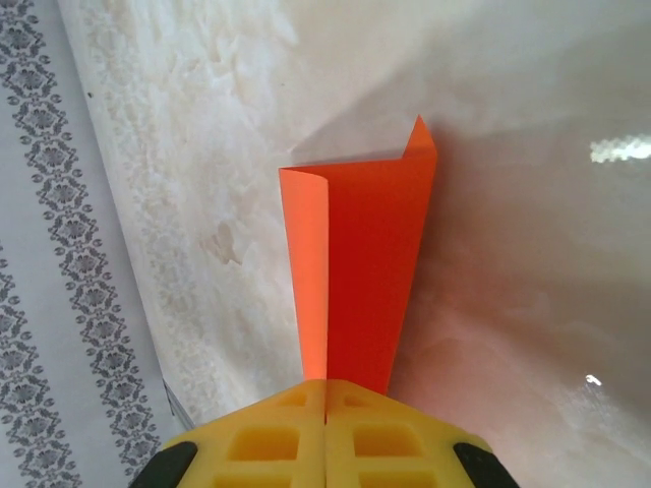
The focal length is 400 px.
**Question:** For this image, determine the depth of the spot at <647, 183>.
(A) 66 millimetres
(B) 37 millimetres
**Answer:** (A)

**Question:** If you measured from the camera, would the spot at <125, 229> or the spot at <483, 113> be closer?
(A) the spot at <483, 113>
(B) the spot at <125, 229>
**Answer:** (A)

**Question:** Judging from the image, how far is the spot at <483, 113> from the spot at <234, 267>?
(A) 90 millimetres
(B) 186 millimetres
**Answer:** (B)

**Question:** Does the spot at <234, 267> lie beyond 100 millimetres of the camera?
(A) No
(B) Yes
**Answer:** (B)

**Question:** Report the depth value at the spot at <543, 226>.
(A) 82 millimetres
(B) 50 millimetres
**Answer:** (A)

